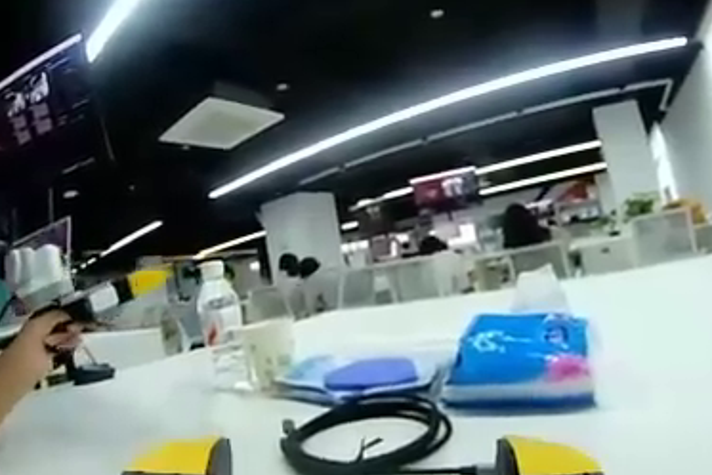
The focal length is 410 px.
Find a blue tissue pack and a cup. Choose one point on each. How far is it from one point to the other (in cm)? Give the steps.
Blue tissue pack: pixel (520, 359), depth ≈ 30.3 cm
Cup: pixel (266, 340), depth ≈ 51.6 cm
Offset across the image ≈ 25.1 cm
Depth offset = 51.6 - 30.3 = 21.3 cm
Total distance = √(offset across the image² + depth offset²) = √(25.1² + 21.3²) = 32.9 cm
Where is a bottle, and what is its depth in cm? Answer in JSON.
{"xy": [218, 308], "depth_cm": 55.5}
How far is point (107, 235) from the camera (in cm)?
498.1
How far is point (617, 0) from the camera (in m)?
2.414
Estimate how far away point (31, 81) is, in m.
0.749
